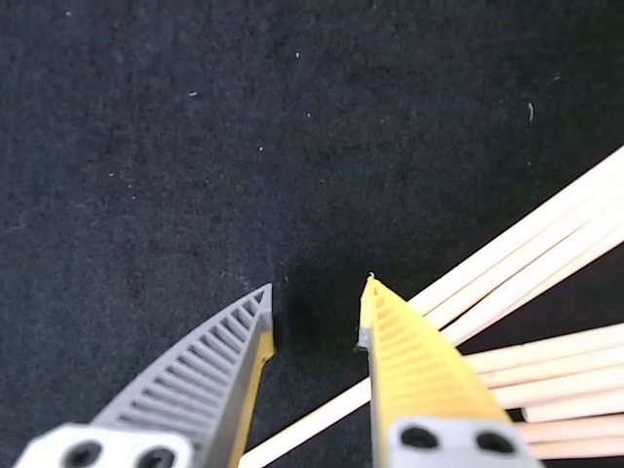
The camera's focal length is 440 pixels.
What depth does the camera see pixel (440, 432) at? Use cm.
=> approximately 7.1 cm
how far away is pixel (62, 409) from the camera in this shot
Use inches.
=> approximately 5.4 in
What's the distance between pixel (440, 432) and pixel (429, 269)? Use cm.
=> approximately 6.1 cm
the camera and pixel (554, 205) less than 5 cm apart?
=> no
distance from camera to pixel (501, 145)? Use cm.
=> approximately 12.3 cm
